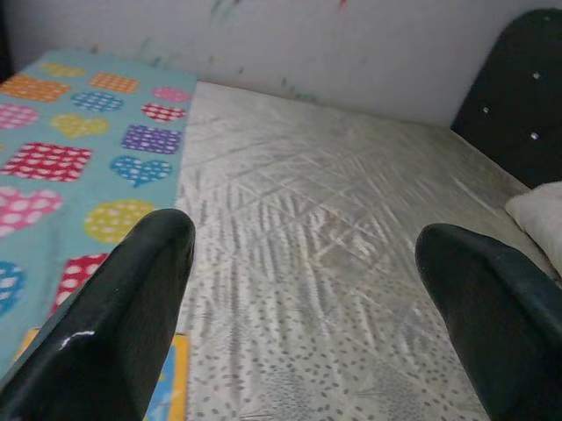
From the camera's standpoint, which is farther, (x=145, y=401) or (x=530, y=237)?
(x=530, y=237)

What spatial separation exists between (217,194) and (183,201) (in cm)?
7.7

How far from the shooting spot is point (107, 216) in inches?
24.93

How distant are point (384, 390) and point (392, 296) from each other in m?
0.191

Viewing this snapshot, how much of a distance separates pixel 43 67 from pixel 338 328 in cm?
112.0

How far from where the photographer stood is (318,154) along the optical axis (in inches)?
42.47

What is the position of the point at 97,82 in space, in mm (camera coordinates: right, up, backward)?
(-562, 397, -1077)

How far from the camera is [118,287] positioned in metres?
0.065

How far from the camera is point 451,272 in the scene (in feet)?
0.289

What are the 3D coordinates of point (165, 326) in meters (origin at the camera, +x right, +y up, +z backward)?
(-0.027, -0.026, -0.082)

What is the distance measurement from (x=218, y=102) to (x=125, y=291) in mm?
1243

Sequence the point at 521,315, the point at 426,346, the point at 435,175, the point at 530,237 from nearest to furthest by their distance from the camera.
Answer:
1. the point at 521,315
2. the point at 426,346
3. the point at 530,237
4. the point at 435,175

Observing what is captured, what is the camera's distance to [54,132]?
808mm

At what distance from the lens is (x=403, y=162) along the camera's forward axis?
121.7cm

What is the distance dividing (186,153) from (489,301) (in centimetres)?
87.4

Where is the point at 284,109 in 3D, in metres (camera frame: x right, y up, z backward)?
(0.005, 0.391, -1.348)

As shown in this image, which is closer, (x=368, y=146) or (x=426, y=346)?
(x=426, y=346)

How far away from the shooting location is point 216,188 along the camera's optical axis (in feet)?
2.603

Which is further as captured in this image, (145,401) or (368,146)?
(368,146)

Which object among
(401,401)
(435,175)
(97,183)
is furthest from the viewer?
(435,175)

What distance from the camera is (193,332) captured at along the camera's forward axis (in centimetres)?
49.1

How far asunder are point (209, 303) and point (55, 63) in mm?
1007

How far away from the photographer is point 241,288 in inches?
22.64
